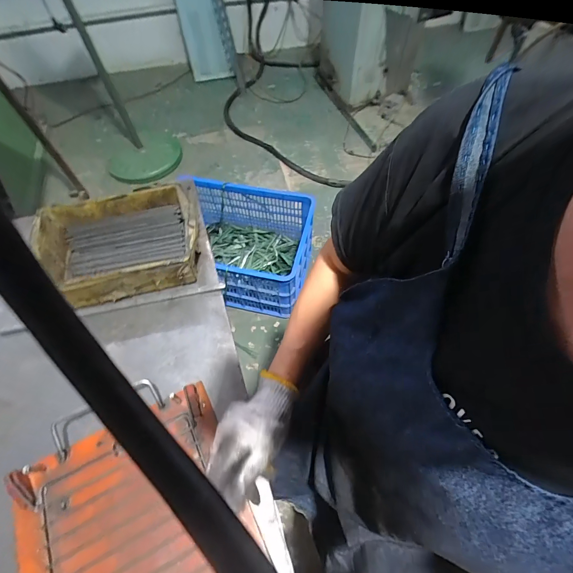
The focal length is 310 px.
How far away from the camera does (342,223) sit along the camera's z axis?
0.351m

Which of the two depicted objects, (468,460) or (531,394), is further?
(468,460)

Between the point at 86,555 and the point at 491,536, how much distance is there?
1.329ft

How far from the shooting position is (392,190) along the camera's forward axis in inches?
10.08

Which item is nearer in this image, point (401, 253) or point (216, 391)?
point (401, 253)

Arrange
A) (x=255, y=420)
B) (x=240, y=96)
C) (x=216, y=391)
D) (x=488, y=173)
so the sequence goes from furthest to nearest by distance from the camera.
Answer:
(x=240, y=96) > (x=216, y=391) > (x=255, y=420) > (x=488, y=173)

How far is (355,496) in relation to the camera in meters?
0.428

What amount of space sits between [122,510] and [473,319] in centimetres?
43.0

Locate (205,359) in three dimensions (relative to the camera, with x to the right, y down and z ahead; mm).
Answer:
(-124, 111, 478)

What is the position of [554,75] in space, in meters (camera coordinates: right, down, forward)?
(0.152, -0.119, 0.178)

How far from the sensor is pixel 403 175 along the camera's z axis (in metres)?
0.243

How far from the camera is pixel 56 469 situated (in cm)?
38.9

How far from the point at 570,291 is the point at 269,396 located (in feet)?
0.983

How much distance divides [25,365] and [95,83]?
1887 millimetres

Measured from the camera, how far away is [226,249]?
1.314 m

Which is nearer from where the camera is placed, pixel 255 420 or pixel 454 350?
pixel 454 350

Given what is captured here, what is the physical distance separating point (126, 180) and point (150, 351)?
60.29 inches

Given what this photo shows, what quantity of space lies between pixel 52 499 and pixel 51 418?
10.4 centimetres

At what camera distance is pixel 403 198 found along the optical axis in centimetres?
24.7

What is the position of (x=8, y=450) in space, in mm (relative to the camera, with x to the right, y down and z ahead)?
(-367, 218, 416)

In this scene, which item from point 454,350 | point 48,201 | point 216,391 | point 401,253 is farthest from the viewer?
point 48,201

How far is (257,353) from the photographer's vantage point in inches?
46.55

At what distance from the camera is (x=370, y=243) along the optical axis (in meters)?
0.299
